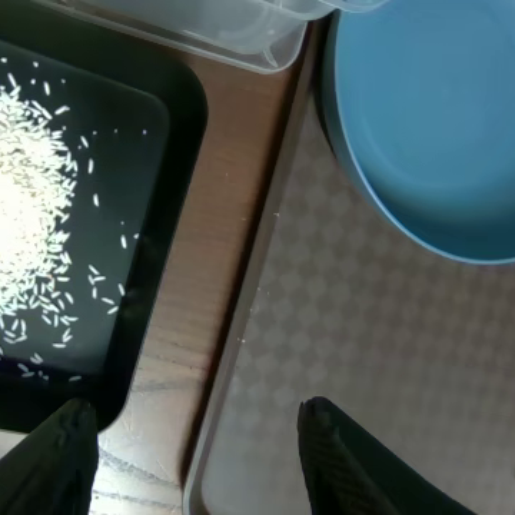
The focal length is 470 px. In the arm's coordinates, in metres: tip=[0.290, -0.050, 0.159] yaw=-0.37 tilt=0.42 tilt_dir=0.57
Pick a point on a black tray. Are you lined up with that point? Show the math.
Black tray: pixel (130, 92)
Where the gripper would land: (114, 284)
Gap right in the image ≈ 0.009 m
Gap up in the image ≈ 0.102 m
Image right, in the arm's axes = (cos(yaw), sin(yaw)) = (cos(-0.37), sin(-0.37)) = (0.932, -0.362)
Image up, in the arm's axes = (-sin(yaw), cos(yaw)) = (0.362, 0.932)
Move = gap right × image right + gap up × image up = 0.009 × (0.932, -0.362) + 0.102 × (0.362, 0.932) = (0.045, 0.092) m
New position = tip + move = (0.290, -0.050) + (0.045, 0.092) = (0.335, 0.042) m
Length of the move = √(0.045² + 0.092²) = 0.102 m
Lined up (within 0.02 m)? 0.102 ≥ 0.02, so no
